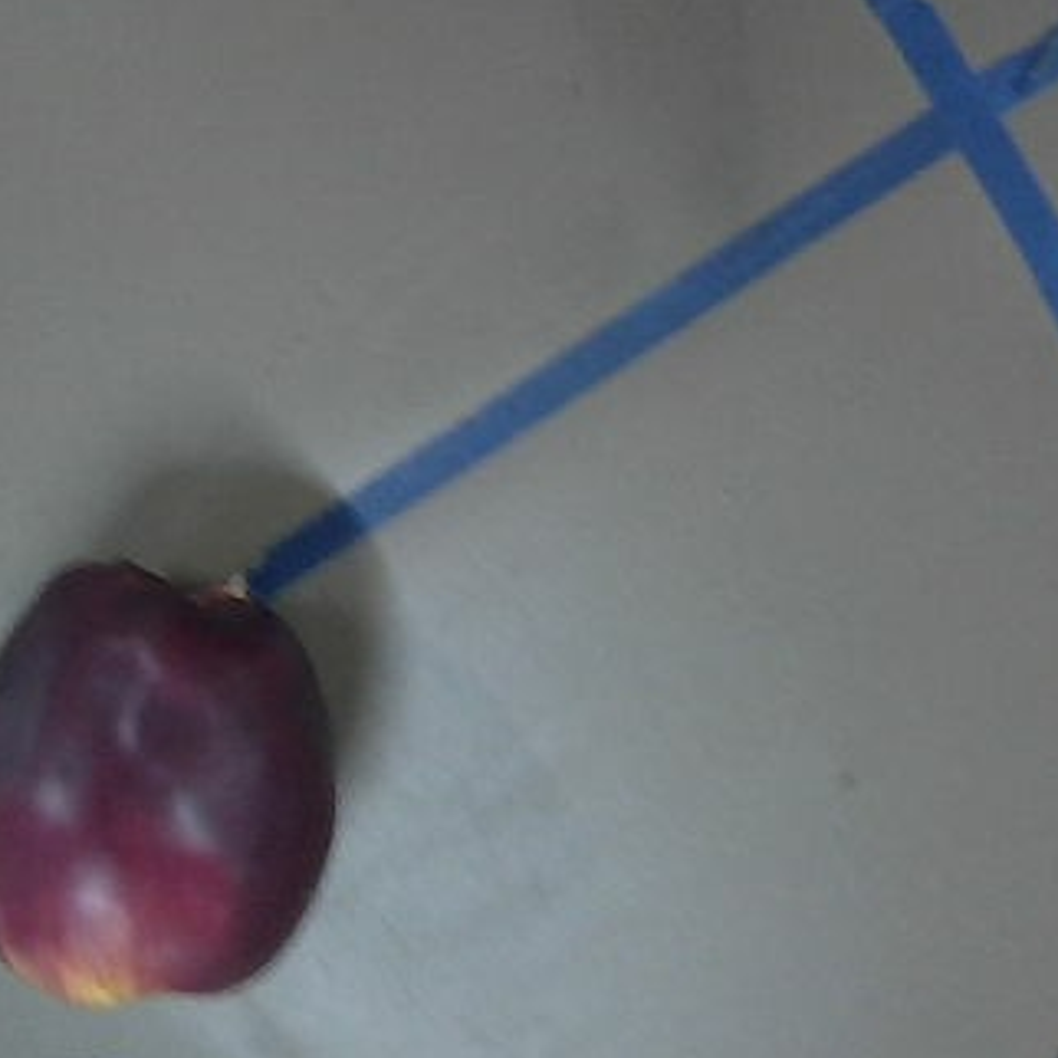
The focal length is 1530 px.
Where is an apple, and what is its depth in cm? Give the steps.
Location: (142, 763)
Opposite edges: (97, 1004), (185, 590)
Size in pixels = √((185 - 97)² + (1004 - 590)²) = 423 px
True size ≈ 8.2 cm
Depth = focal length × true size / size in pixels = 1530 × 8.2 / 423 = 29.7 cm
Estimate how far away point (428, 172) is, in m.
0.319
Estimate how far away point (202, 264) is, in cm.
32.6
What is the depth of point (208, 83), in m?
0.318
